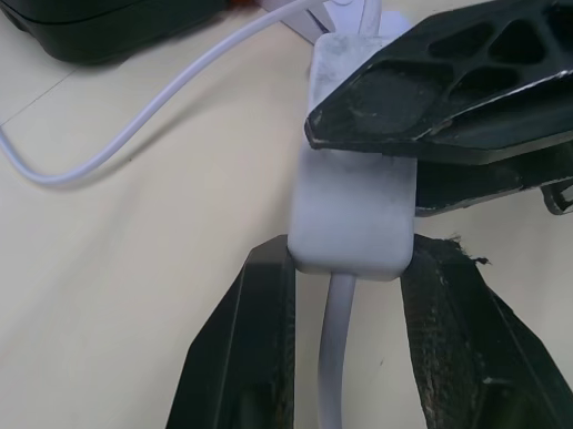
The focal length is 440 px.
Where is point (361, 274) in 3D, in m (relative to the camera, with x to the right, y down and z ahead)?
(0.014, 0.011, 0.082)

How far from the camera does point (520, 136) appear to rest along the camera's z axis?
65 millimetres

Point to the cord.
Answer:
(337, 382)

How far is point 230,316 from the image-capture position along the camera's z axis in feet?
0.23

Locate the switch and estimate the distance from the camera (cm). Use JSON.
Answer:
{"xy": [352, 206], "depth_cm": 8.1}

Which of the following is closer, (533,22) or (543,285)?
(533,22)

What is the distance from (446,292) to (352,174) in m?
0.03

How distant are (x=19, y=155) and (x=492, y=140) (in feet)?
0.78

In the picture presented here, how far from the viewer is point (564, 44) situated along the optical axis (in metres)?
0.07

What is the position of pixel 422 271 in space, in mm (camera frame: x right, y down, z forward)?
(24, 10, 77)

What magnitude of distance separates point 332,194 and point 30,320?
0.523ft

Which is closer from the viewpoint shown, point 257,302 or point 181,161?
point 257,302

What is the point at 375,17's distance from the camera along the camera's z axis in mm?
115

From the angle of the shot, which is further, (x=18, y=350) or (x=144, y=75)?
(x=144, y=75)

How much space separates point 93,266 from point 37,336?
0.03 metres

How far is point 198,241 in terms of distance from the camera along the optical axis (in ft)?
0.67

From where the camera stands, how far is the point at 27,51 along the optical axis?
273mm

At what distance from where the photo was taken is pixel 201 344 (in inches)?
2.64

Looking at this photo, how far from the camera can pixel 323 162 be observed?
8.4 cm
